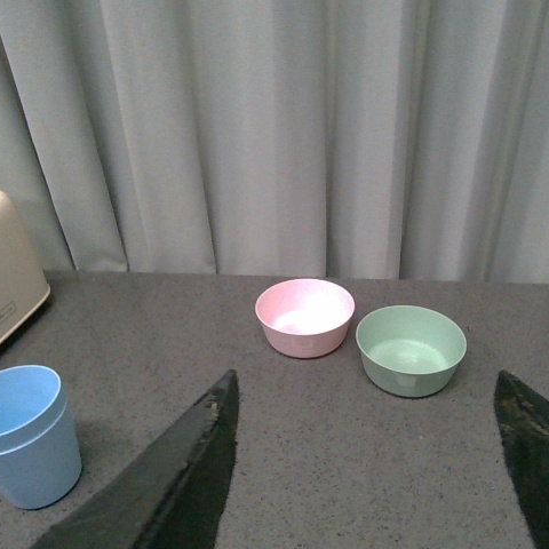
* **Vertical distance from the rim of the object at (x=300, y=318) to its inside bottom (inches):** 2
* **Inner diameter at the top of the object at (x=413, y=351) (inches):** 4
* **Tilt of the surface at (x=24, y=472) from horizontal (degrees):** 83
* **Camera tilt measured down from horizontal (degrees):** 29
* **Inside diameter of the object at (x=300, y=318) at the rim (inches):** 5
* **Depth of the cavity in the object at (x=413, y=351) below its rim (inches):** 2
